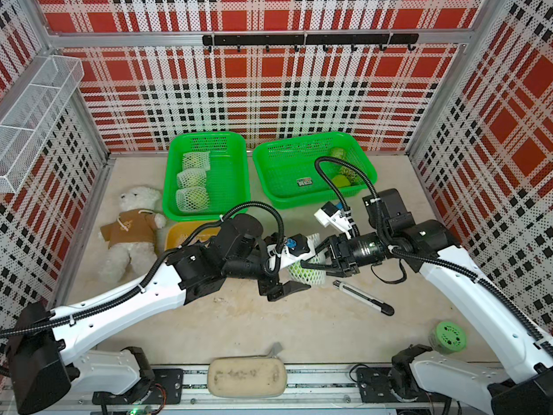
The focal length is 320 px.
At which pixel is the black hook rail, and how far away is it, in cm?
(296, 40), 90.0 cm
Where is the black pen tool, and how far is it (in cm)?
(383, 307), 86.0 cm
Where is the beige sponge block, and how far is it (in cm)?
(231, 377), 72.6 cm
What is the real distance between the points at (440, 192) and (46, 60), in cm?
127.9
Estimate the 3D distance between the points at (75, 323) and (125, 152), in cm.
92.8
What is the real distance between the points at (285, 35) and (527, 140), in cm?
65.2
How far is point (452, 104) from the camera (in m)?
1.045
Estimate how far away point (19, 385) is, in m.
0.421
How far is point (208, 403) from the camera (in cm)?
73.5
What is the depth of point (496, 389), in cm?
45.2
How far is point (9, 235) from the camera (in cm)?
78.1
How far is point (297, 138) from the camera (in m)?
1.264
